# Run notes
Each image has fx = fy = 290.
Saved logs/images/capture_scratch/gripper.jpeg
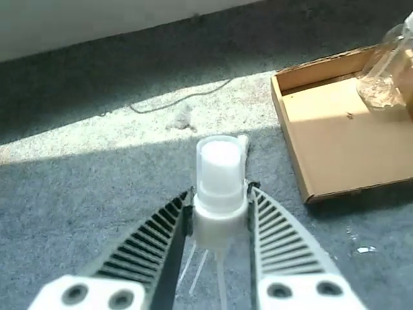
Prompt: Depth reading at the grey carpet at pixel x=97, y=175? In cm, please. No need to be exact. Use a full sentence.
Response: The distance from the camera to the grey carpet at pixel x=97, y=175 comes out to 39 cm.

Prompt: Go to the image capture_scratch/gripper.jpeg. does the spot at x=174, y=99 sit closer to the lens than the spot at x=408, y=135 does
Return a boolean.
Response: False

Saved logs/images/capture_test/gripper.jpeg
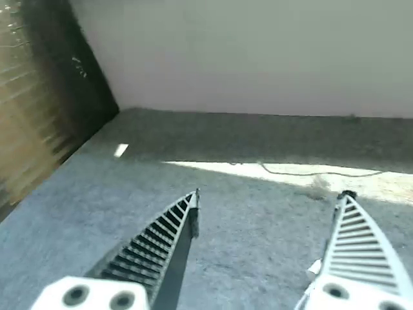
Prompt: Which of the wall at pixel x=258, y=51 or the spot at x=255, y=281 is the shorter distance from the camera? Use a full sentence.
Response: When the wall at pixel x=258, y=51 and the spot at x=255, y=281 are compared by distance to the camera, the closer is the spot at x=255, y=281.

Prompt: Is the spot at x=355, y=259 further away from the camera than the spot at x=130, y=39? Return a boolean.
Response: False

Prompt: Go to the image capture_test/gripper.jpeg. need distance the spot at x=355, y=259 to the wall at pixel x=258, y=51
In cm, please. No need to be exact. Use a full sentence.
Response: In the real scene, the spot at x=355, y=259 and the wall at pixel x=258, y=51 are separated by 41 cm, point to point.

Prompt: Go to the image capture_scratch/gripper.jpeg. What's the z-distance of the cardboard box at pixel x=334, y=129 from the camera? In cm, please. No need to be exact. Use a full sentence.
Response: The cardboard box at pixel x=334, y=129 has a depth from the camera of 35 cm.

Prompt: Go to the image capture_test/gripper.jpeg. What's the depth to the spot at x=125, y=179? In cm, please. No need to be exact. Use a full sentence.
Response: Relative to the camera, the spot at x=125, y=179 sits at a depth of 45 cm.

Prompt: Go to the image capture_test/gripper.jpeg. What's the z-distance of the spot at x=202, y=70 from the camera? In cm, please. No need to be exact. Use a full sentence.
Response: The distance between the lens and the spot at x=202, y=70 is 50 cm.

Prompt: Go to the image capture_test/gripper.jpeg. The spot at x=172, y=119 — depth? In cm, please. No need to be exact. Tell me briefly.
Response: The spot at x=172, y=119 is at a depth of 56 cm.

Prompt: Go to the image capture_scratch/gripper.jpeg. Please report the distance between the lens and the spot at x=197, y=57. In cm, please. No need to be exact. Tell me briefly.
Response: The spot at x=197, y=57 is at a depth of 42 cm.

